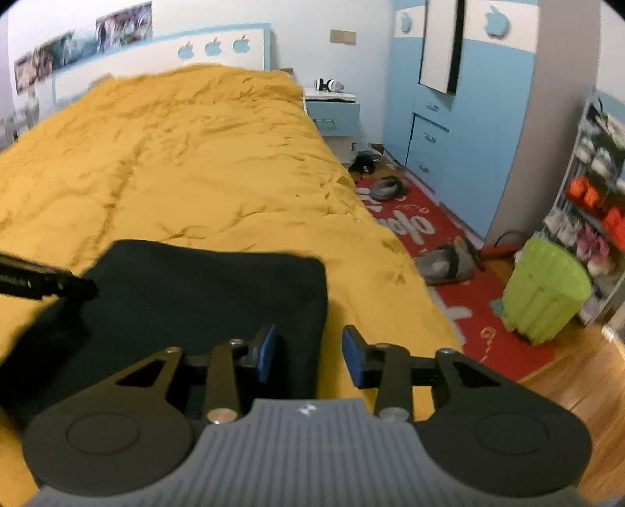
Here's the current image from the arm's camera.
<question>Can you tell if point column 229, row 76 is closer to the camera than point column 332, row 365? True or false?</question>
<answer>False.</answer>
<question>What's the distance from my viewpoint to point column 532, row 223? In inches, please. Reply in plain English.</question>
<answer>Estimated at 41.6 inches.</answer>
<question>Estimate the distance from the camera to point column 292, row 162. In inches, please. Reply in plain English.</question>
<answer>Looks like 18.4 inches.</answer>
<question>point column 330, row 365 further from lens than point column 480, row 277
True or false?</question>
<answer>False.</answer>
<question>What's the spatial distance between point column 532, row 223 and point column 332, row 365? In inches, please. Reply in plain English.</question>
<answer>I'd say 53.7 inches.</answer>
